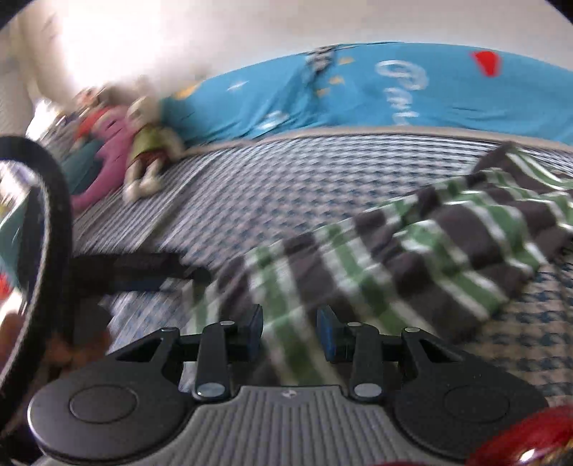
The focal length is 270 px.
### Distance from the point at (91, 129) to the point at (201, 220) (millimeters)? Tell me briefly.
Close to 606 mm.

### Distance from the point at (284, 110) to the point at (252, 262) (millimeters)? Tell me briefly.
Close to 351 mm.

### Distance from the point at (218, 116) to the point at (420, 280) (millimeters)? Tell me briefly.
Close to 554 mm.

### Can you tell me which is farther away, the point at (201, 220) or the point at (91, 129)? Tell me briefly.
That would be the point at (91, 129).

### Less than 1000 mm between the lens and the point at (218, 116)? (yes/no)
Yes.

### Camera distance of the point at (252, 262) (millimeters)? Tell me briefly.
Roughly 294 mm.

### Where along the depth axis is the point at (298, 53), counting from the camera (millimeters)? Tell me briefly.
It's about 450 mm away.

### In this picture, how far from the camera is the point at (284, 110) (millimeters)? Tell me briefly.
It's roughly 489 mm from the lens.

